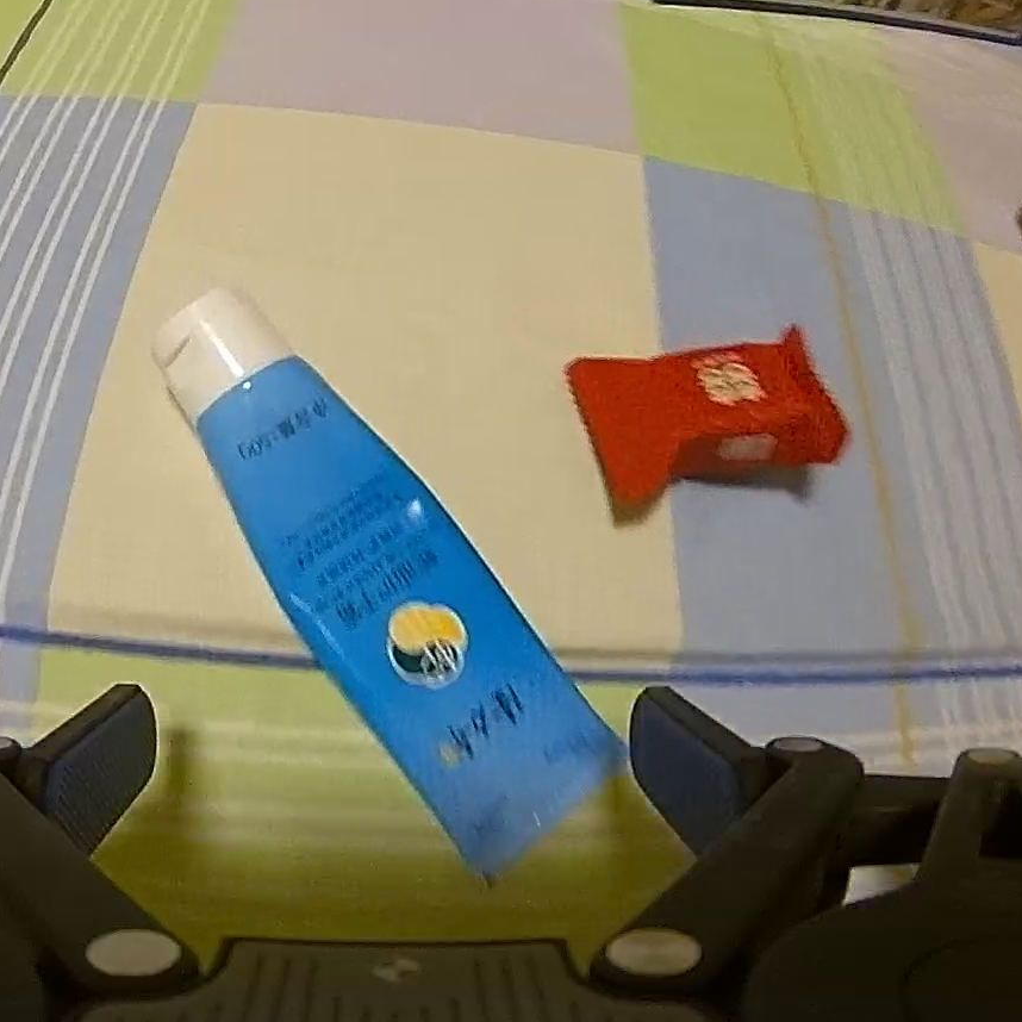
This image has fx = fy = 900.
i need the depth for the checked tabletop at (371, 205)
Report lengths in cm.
24.7 cm.
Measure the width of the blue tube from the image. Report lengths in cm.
4.2 cm.
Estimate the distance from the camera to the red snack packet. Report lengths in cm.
20.2 cm.
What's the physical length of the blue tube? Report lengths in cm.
13.9 cm.
